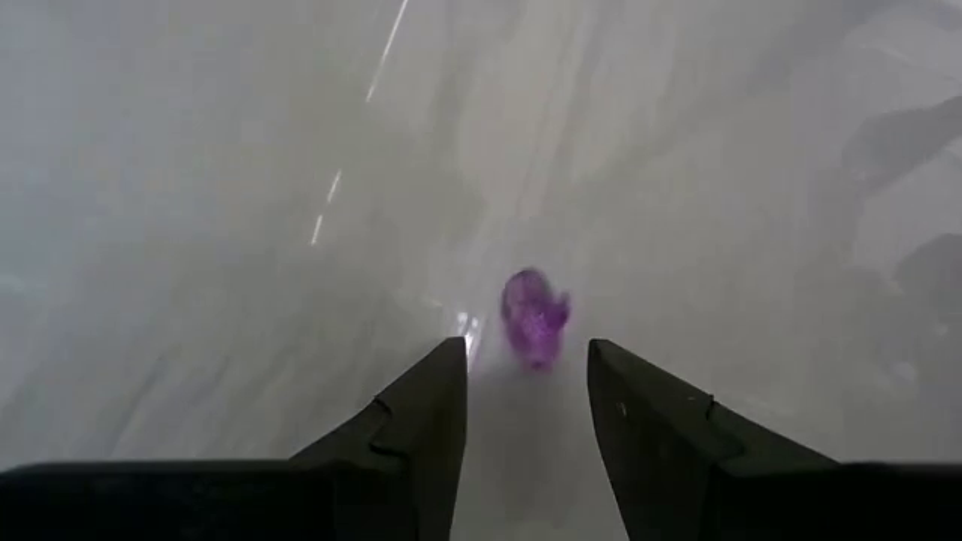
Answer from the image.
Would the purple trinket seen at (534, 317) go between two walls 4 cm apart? yep
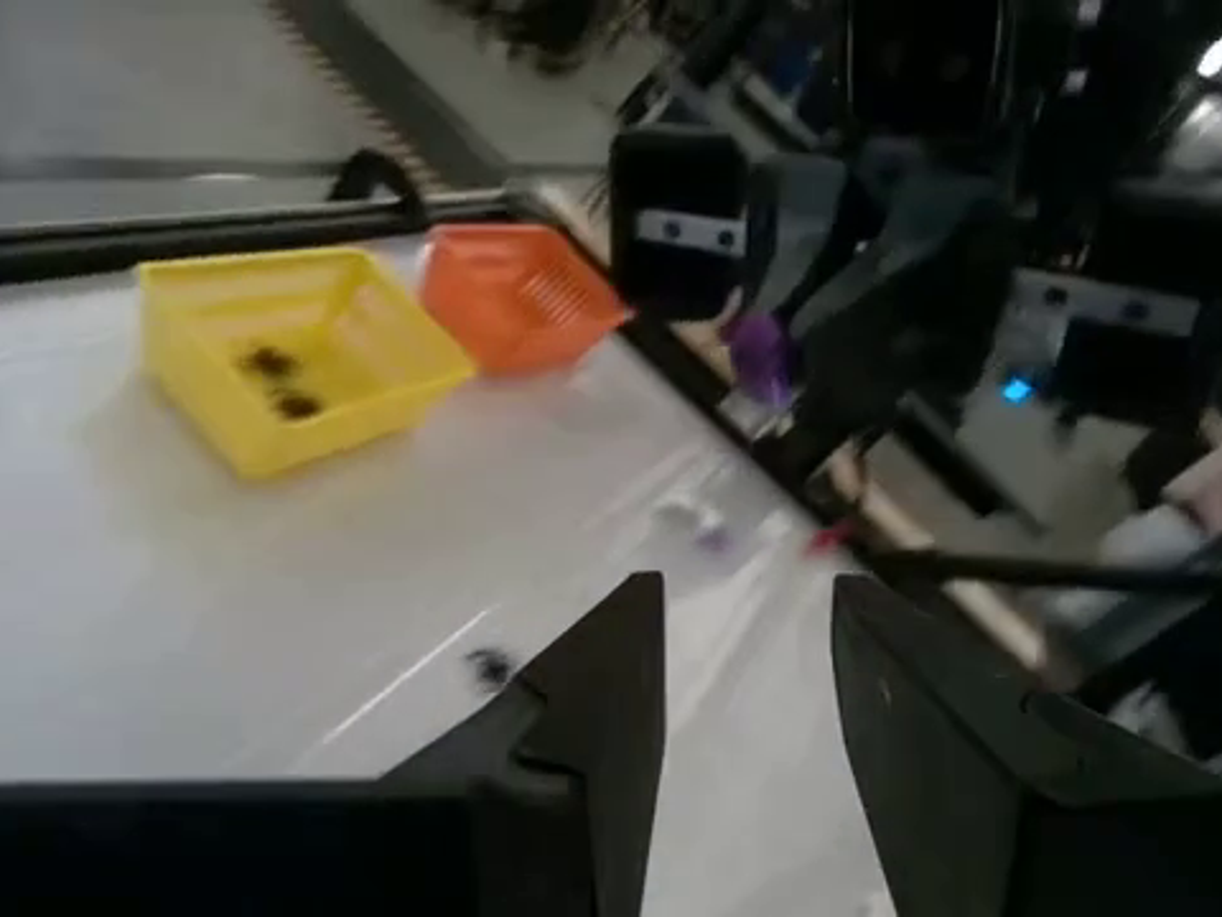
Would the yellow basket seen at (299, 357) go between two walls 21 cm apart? yep
